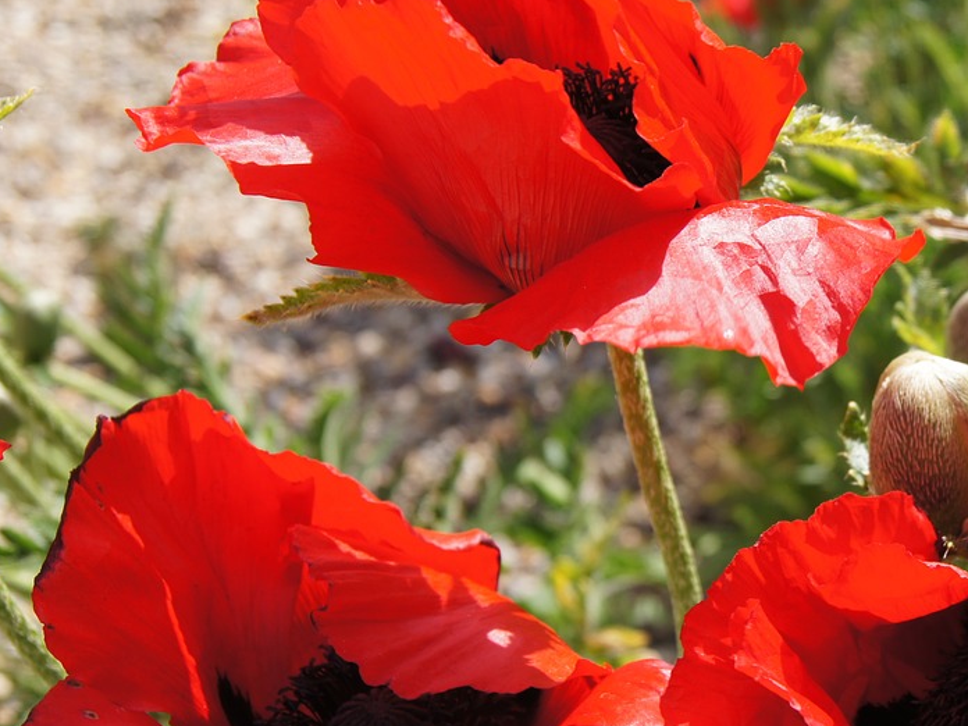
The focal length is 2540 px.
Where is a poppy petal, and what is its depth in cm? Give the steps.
Location: (712, 287)
Edge pixels: (452, 326), (918, 251)
Size in pixels = √((918 − 452)² + (326 − 251)²) = 472 px
Physical size ≈ 8.1 cm
Depth = focal length × physical size ÷ size in pixels = 2540 × 8.1 ÷ 472 = 43.6 cm
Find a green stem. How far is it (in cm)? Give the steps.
Location: (657, 479)
Edge pixels: (622, 351), (679, 632)
Size in pixels = √((679 − 622)² + (632 − 351)²) = 287 px
Physical size ≈ 5.7 cm
Depth = focal length × physical size ÷ size in pixels = 2540 × 5.7 ÷ 287 = 50.4 cm
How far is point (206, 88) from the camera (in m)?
0.478
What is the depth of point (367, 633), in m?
0.459
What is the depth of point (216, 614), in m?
0.494
